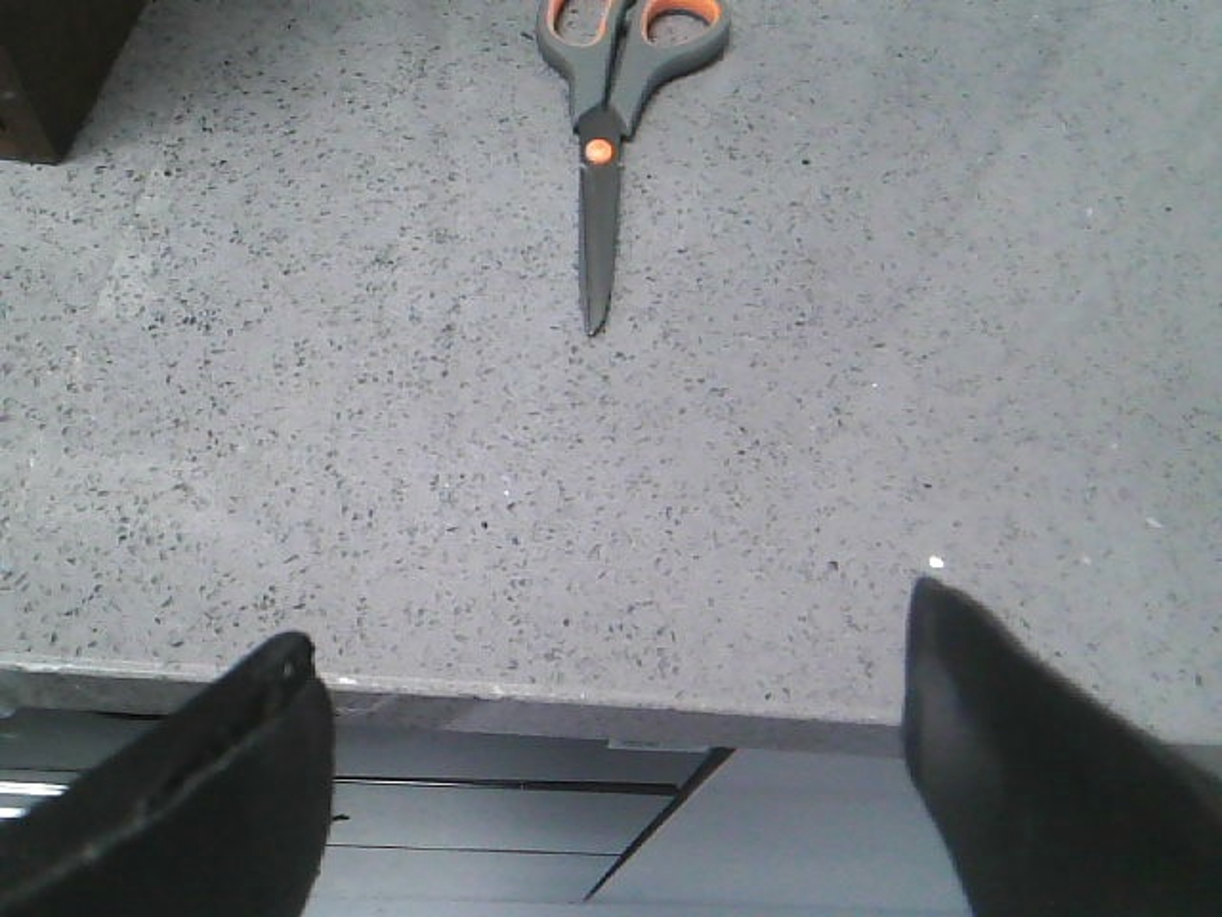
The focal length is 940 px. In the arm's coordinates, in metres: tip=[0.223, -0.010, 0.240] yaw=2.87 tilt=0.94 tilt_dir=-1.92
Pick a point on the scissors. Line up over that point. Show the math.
Scissors: at (613, 71)
Going straight down, the gripper lands at: (575, 870)
Offset right in the image ≈ 0.014 m
Offset up in the image ≈ 0.292 m
Image right, in the arm's axes = (cos(yaw), sin(yaw)) = (cos(2.87), sin(2.87)) = (-0.963, 0.268)
Image up, in the arm's axes = (-sin(yaw), cos(yaw)) = (-0.268, -0.963)
Move = offset right * image right + offset up * image up = 0.014 * (-0.963, 0.268) + 0.292 * (-0.268, -0.963) = (-0.092, -0.277) m
New position = tip + move = (0.223, -0.010) + (-0.092, -0.277) = (0.131, -0.287) m
Length of the move = sqrt((-0.092)^2 + (-0.277)^2) = 0.292 m
Lined up already (within 0.02 m)? 0.292 >= 0.02, so no
